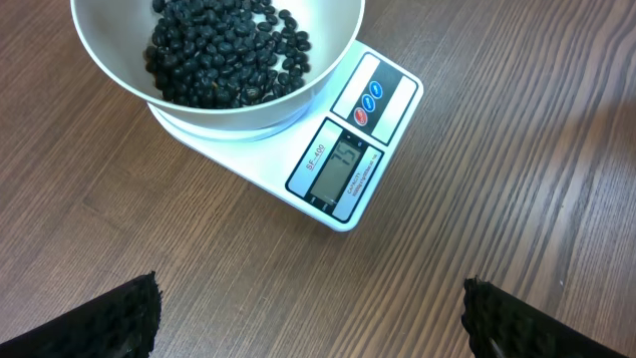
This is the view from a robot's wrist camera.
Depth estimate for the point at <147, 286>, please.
Measured from the camera, the point at <147, 286> is 0.089 m away.
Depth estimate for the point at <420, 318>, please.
Measured from the camera, the point at <420, 318> is 0.252 m away.
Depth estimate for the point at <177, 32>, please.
Measured from the camera, the point at <177, 32> is 0.232 m away.
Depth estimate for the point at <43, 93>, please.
Measured from the camera, the point at <43, 93> is 0.272 m away.
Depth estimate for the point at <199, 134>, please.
Measured from the camera, the point at <199, 134> is 0.234 m away.
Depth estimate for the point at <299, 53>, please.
Measured from the camera, the point at <299, 53> is 0.251 m away.
